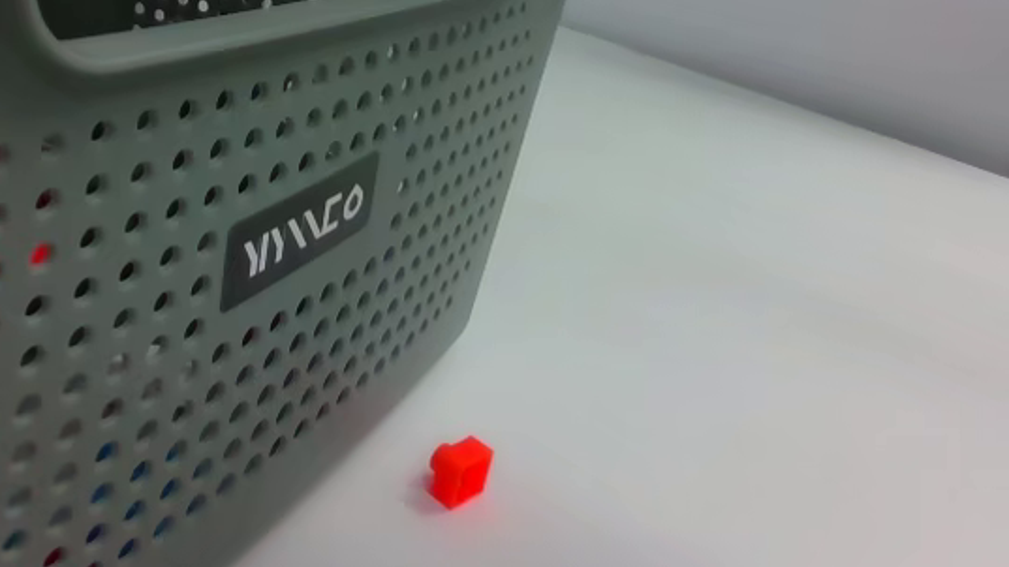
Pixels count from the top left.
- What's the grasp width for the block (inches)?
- 0.7 inches
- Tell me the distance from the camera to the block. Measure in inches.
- 13.3 inches
